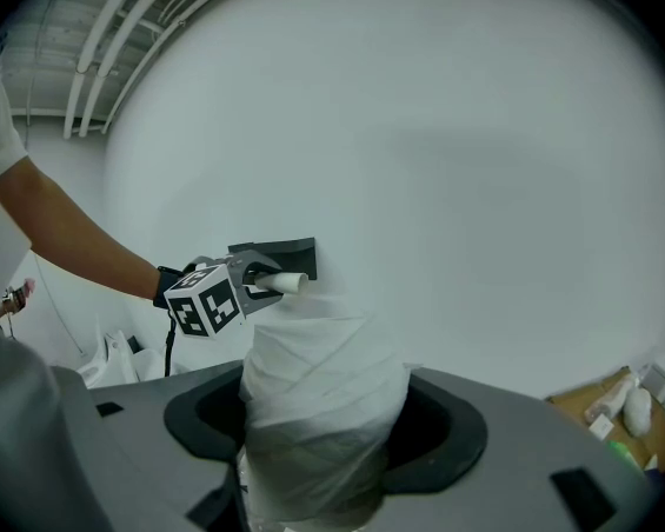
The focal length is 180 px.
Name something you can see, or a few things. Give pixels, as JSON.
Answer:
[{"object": "new roll", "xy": [323, 354]}]

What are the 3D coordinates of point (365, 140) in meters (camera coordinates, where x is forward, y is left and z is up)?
(0.304, -0.066, 0.241)

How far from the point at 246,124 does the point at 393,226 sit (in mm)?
438

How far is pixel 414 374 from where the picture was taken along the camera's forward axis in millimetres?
77

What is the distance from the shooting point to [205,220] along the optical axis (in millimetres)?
461

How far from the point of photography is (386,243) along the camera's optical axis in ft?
1.121

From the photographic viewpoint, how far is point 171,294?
0.545 feet

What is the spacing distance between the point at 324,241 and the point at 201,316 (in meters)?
0.268

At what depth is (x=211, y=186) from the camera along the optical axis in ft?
1.401

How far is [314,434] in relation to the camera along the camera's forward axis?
0.056 m

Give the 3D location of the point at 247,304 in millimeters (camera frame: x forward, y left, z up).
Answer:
(279, 143, -65)

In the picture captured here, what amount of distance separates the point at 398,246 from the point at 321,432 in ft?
1.073

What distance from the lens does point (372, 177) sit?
319 millimetres

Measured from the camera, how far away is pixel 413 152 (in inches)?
11.31

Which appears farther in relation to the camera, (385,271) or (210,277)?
(385,271)

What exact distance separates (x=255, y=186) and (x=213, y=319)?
0.334 meters

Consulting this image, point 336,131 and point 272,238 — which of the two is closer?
point 336,131

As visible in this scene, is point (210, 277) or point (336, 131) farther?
point (336, 131)
